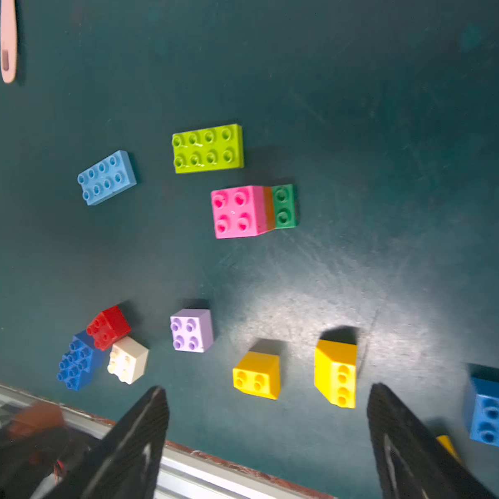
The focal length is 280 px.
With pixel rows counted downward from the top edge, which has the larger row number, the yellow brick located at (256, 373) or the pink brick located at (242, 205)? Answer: The yellow brick
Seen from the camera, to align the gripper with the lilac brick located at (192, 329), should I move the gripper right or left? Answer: Left
